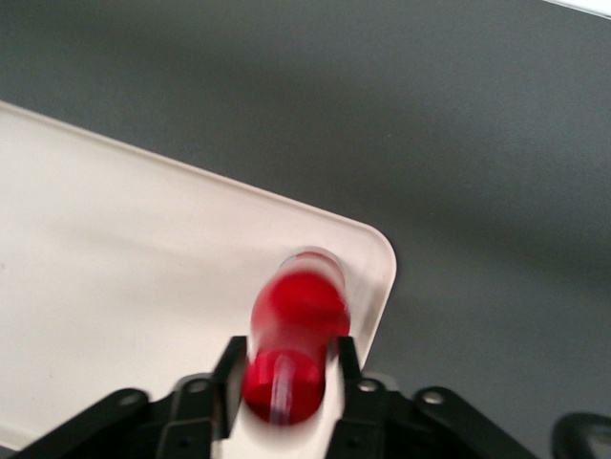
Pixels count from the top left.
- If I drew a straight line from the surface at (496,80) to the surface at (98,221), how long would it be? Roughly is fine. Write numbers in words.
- Thirty-three centimetres
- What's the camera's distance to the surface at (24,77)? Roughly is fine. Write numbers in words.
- Twenty-eight centimetres
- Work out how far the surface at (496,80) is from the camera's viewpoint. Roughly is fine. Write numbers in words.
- Twenty-eight centimetres
